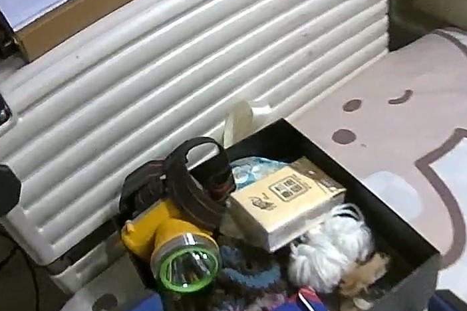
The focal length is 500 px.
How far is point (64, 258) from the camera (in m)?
0.418
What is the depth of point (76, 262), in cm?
42.9
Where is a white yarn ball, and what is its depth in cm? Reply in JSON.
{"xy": [332, 246], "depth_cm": 36.8}
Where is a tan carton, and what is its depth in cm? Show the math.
Position in the image: (286, 203)
Endpoints: (240, 234), (321, 171)
Apparent span = sqrt((321 - 240)^2 + (234 - 171)^2) = 103 px
Actual span ≈ 8.1 cm
Depth = focal length * actual span / apparent span = 500 * 8.1 / 103 = 39.3 cm
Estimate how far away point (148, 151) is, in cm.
43.3
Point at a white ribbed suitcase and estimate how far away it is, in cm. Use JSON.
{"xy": [189, 74], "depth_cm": 42.1}
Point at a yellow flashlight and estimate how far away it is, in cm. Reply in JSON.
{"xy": [173, 246], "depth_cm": 32.5}
